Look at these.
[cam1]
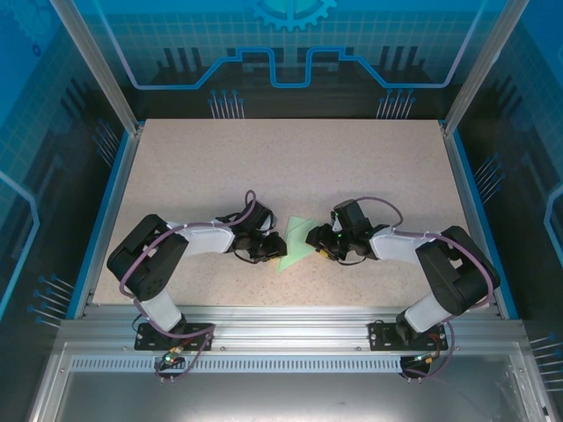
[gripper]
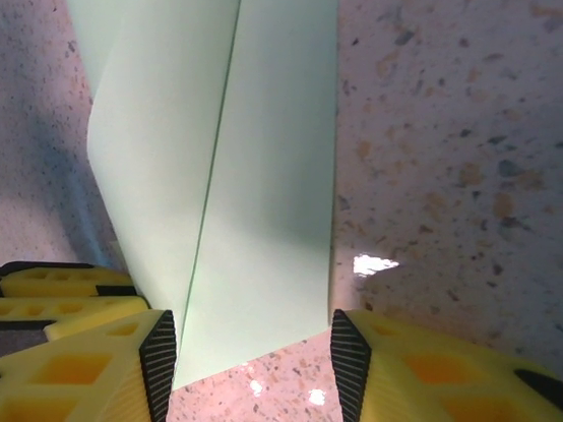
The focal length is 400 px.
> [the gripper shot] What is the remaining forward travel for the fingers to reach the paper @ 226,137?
3.2 centimetres
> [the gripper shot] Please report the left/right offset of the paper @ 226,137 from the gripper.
Left: 0.7 centimetres
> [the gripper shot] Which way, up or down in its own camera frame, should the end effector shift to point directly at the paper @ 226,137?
Up
